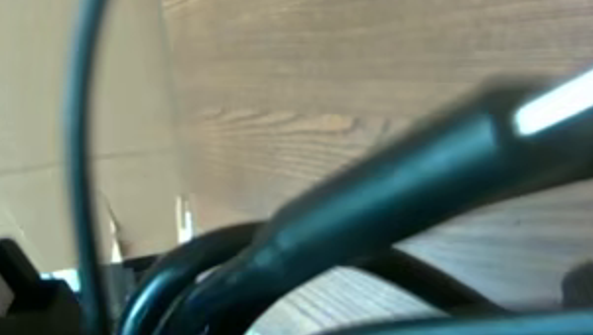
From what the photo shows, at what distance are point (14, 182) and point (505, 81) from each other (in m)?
0.686

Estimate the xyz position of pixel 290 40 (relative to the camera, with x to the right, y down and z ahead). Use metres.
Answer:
(-0.007, -0.111, 0.564)

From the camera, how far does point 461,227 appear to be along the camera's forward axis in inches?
16.18

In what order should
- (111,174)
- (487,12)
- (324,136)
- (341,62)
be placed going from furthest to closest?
(111,174), (324,136), (341,62), (487,12)

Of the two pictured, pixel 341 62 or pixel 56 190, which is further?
pixel 56 190

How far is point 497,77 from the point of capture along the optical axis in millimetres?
364

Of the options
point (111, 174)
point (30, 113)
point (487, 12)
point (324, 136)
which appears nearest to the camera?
point (487, 12)

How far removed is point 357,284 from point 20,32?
0.574 meters

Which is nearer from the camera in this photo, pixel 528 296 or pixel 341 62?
pixel 528 296

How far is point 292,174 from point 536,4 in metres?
0.312

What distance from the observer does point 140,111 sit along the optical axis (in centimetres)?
90.1

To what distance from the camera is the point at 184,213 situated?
949mm

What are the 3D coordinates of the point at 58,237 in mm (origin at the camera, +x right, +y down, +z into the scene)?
(-335, 99, 865)

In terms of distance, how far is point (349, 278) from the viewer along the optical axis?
542 mm

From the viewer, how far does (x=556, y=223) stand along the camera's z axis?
1.140ft

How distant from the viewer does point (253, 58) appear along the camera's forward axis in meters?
0.637

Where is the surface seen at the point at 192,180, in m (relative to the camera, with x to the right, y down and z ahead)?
(-0.149, 0.018, 0.895)

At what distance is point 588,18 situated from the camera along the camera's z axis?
0.310 m

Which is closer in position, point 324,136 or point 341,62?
point 341,62

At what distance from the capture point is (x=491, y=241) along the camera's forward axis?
391 mm

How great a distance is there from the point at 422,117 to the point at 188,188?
1.779 ft

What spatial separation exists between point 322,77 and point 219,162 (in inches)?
11.27

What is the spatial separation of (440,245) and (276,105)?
0.236 m
